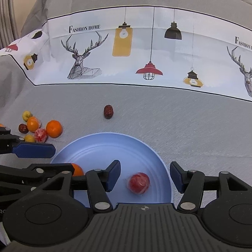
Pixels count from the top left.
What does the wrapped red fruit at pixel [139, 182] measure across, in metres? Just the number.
0.031
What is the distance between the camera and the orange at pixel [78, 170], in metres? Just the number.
0.196
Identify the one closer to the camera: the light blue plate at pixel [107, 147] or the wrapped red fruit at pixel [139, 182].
wrapped red fruit
